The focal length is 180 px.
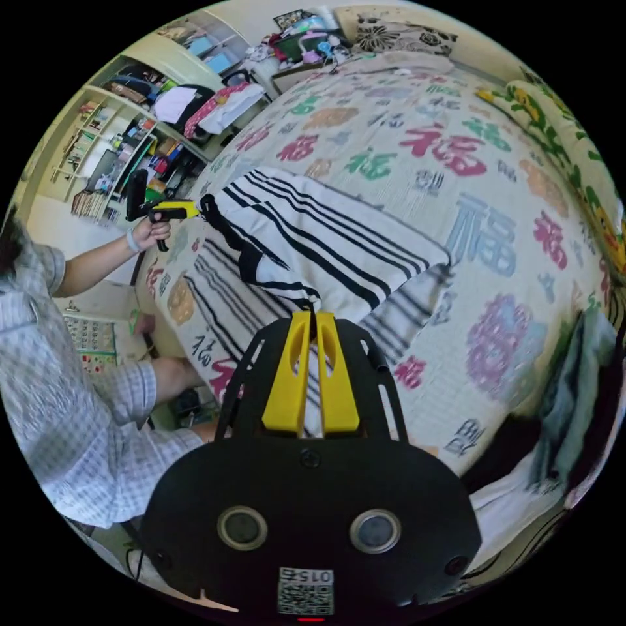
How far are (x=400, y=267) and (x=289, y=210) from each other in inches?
9.06

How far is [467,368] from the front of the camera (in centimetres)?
19.8

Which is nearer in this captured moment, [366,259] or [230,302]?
[366,259]

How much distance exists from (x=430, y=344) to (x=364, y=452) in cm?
22.8

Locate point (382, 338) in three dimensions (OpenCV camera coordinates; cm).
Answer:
(9.5, 2.7, 24.9)

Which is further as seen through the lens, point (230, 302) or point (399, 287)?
point (230, 302)

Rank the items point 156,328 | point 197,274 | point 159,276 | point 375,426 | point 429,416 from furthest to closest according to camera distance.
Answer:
point 156,328
point 159,276
point 197,274
point 429,416
point 375,426

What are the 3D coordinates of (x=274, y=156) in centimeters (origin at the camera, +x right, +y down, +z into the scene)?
(-11.3, -44.3, 38.2)

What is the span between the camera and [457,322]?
21.0 cm

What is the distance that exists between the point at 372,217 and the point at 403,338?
7.78 inches

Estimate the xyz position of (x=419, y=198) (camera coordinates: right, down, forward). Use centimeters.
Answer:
(17.4, -20.0, 23.9)

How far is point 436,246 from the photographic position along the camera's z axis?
0.227 m

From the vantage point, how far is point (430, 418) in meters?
0.209

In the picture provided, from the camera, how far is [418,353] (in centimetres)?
22.8

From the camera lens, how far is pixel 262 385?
72 mm

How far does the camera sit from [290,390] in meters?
0.071

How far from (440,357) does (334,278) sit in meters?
0.189

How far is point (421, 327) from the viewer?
0.229 meters

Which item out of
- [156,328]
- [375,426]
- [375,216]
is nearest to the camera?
[375,426]

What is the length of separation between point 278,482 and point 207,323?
0.435 m

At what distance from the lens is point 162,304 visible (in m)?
0.501

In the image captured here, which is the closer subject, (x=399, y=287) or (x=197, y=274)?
(x=399, y=287)

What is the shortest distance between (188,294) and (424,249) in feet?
1.825
